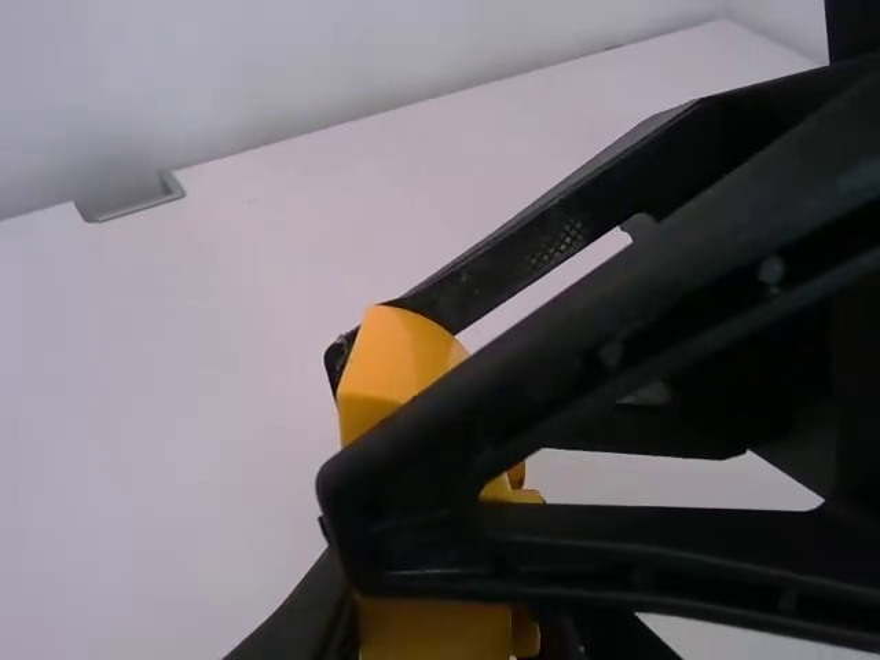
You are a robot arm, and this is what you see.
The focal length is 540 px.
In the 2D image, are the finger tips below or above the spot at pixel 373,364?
Below

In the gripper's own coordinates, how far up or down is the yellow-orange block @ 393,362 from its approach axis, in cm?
Up by 3.7 cm

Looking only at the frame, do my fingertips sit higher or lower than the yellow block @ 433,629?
Higher

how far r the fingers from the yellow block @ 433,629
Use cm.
About 2.1 cm

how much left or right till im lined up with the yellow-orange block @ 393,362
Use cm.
Left by 0.8 cm

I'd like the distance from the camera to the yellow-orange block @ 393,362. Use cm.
About 7.4 cm

